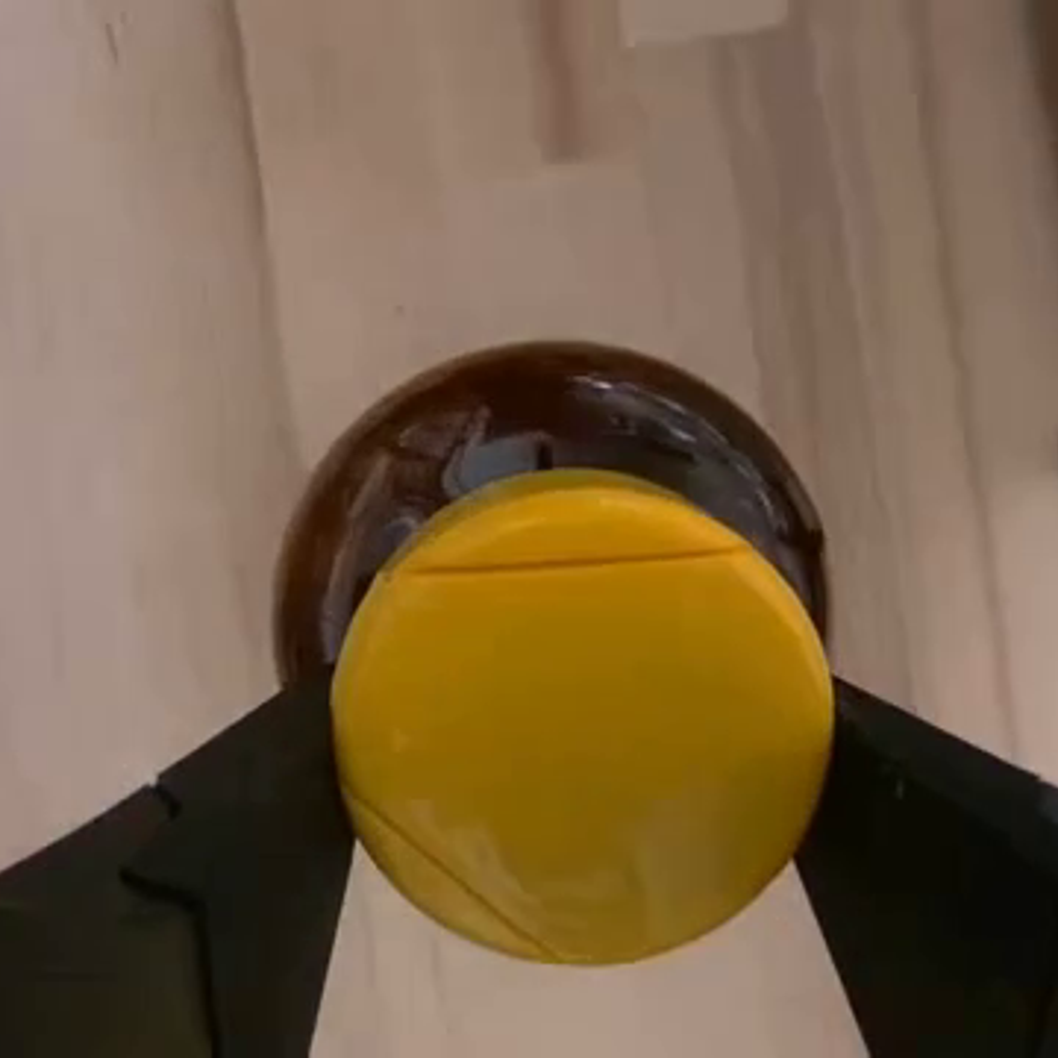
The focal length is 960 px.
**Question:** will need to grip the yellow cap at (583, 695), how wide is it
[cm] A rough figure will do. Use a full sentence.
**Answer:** The real-world width of the yellow cap at (583, 695) is close to 4 cm.

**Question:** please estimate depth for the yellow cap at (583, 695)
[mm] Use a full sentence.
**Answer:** The z-distance from the camera to the yellow cap at (583, 695) is 82 mm.

